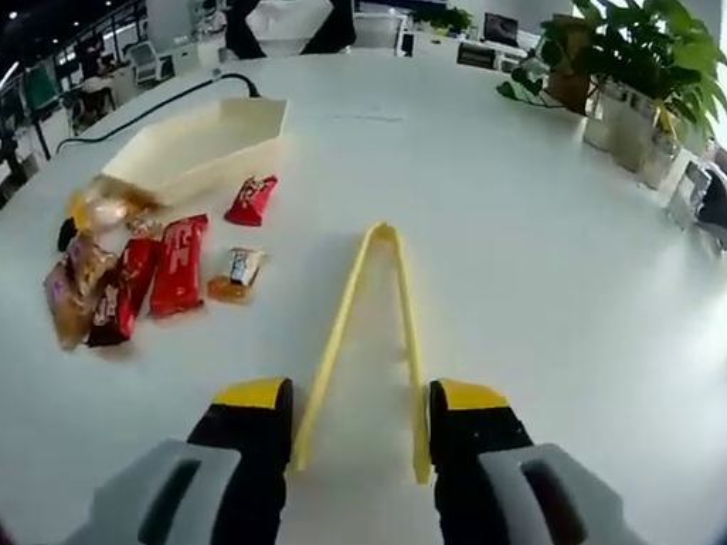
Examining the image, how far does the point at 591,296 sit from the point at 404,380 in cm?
14.3

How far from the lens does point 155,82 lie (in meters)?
2.370

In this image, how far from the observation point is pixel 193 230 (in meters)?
0.175

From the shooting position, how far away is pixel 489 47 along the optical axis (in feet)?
6.189

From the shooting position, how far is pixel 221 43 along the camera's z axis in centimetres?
237.0

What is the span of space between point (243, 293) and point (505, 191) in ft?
0.729

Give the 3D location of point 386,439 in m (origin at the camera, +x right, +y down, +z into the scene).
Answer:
(0.010, 0.071, 0.111)

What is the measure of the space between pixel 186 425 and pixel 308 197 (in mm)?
175

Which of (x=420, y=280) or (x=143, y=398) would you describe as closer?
(x=143, y=398)

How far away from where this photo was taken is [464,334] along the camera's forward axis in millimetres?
146

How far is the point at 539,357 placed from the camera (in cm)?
13.5

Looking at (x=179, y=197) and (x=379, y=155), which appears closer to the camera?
(x=179, y=197)

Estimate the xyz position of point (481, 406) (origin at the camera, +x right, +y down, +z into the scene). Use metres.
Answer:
(0.038, 0.045, 0.086)

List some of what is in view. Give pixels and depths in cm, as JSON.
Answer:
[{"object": "cream hexagonal container", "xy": [201, 150], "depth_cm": 27.0}, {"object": "white worktop", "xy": [549, 264], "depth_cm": 17.9}]

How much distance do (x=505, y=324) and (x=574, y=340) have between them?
48 mm

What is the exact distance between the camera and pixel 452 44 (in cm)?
186.1

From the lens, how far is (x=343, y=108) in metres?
0.359

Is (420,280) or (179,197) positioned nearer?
(420,280)
